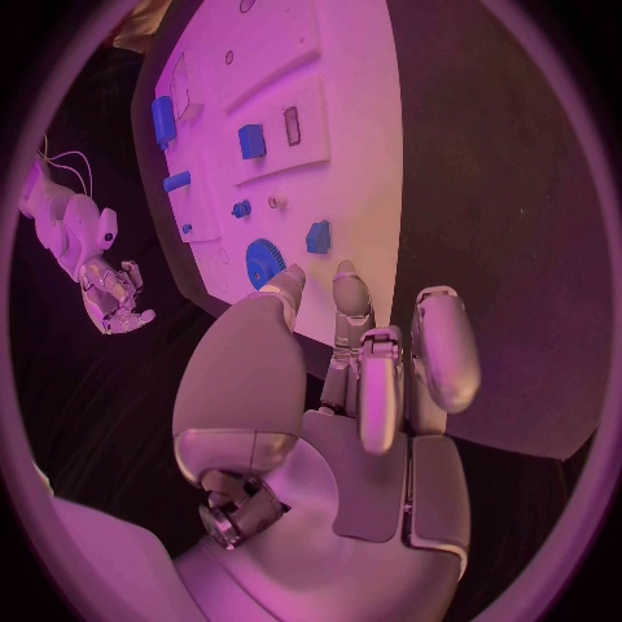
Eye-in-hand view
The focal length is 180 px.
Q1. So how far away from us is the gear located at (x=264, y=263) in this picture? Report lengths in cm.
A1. 18.5 cm

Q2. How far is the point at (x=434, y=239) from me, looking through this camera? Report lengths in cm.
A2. 10.6 cm

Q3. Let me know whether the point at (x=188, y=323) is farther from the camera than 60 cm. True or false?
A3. true

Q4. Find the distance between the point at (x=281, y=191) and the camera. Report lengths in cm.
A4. 14.8 cm

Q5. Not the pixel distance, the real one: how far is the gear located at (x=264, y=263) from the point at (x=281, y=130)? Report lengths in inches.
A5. 4.2 in

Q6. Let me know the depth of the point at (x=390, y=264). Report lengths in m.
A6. 0.134 m

